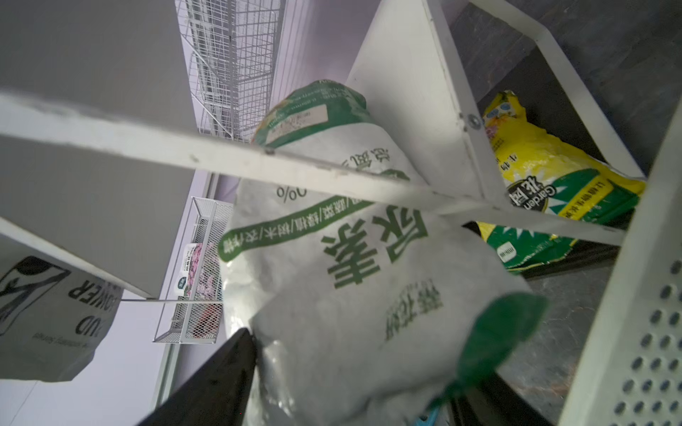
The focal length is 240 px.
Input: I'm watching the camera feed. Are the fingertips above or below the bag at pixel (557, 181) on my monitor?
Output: below
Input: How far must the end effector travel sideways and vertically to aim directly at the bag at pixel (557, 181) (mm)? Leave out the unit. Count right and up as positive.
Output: (+158, +25)
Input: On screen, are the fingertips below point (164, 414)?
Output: no
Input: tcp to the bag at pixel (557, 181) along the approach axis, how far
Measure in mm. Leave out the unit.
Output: 105
